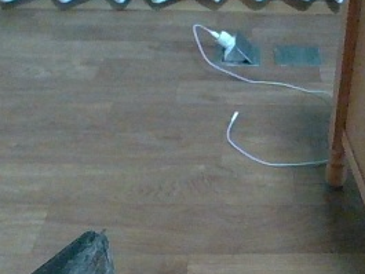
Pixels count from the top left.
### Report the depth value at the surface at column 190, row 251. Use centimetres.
85.1 cm.

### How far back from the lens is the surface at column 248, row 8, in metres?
1.789 m.

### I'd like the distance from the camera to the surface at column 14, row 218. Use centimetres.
95.5 cm.

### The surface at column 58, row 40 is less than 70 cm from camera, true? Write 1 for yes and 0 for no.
0

